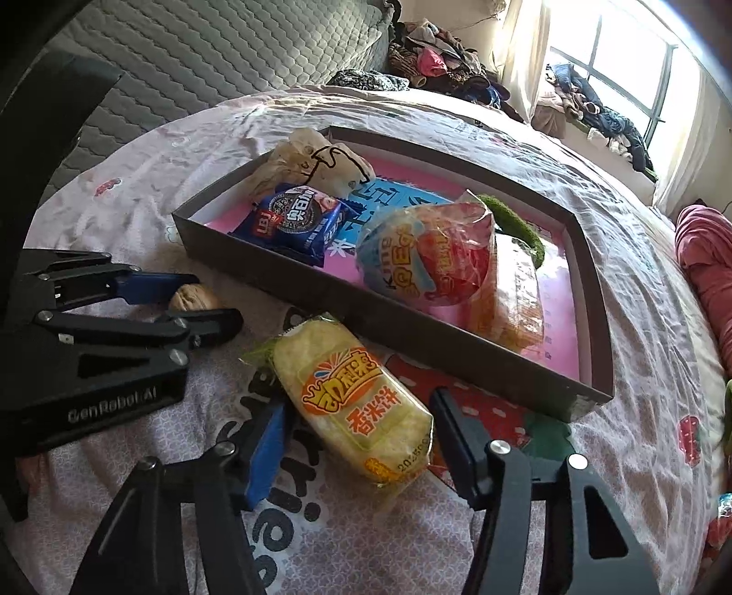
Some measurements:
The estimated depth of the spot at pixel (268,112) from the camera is 41 centimeters.
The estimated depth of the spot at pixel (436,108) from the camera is 55 centimeters.
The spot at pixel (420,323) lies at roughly 13 centimeters from the camera.
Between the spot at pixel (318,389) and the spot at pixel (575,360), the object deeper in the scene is the spot at pixel (575,360).
